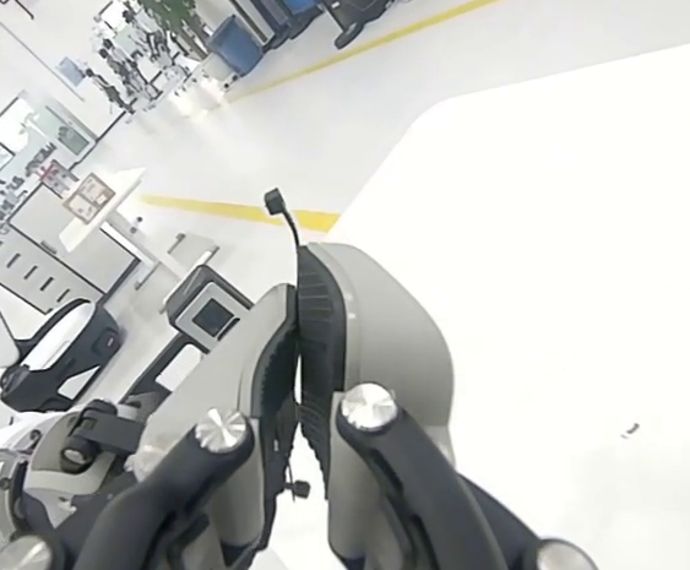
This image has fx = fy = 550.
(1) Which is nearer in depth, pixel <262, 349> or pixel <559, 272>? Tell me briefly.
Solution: Should be pixel <262, 349>.
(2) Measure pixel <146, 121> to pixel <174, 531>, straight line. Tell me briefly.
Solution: About 257.0 in.
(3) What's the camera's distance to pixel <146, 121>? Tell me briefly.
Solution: About 232.8 in from the camera.
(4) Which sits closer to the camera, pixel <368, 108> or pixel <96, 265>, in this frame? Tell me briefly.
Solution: Pixel <368, 108>, I think.
